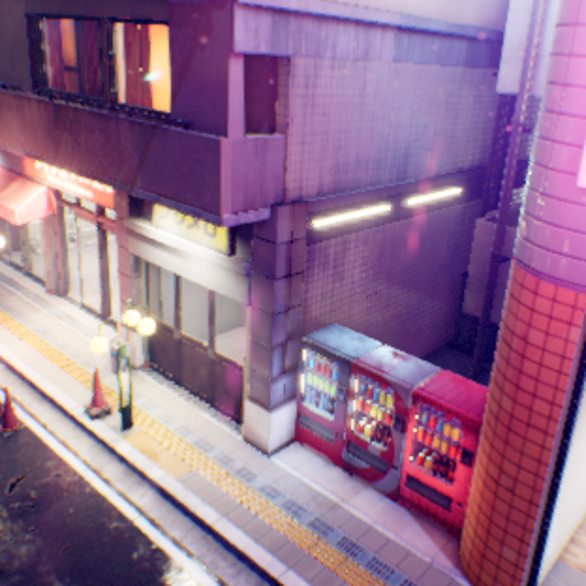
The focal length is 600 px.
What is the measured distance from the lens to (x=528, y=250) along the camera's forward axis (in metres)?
6.42

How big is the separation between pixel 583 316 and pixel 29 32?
43.5ft

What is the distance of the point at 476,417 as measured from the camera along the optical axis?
26.5 ft

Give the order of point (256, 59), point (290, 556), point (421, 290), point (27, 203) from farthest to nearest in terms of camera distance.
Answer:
point (27, 203)
point (421, 290)
point (256, 59)
point (290, 556)

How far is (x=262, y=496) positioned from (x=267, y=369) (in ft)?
6.50

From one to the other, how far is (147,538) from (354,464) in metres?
3.32

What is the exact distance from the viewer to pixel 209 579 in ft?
27.7

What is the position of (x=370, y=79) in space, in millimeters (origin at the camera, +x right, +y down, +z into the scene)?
(1325, -3550, 9758)

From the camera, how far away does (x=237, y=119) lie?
8125 millimetres

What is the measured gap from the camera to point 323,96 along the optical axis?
29.8ft

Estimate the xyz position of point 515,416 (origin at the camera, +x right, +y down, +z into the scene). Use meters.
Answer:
(2.64, 1.44, 6.92)

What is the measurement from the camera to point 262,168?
869 centimetres

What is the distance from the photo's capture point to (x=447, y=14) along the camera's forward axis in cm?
1076

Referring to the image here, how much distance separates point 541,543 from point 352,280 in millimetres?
5358

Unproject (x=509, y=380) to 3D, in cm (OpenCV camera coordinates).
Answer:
(258, 102, 693)

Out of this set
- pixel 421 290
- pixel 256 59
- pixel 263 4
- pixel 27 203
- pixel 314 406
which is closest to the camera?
pixel 263 4

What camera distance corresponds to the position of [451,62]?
1130cm

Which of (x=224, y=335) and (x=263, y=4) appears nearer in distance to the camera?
(x=263, y=4)

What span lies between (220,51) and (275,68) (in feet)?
4.07

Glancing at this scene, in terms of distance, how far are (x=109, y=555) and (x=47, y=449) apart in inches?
113

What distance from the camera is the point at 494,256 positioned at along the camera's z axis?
1149 centimetres

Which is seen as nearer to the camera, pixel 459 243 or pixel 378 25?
pixel 378 25

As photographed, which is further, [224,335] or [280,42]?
[224,335]
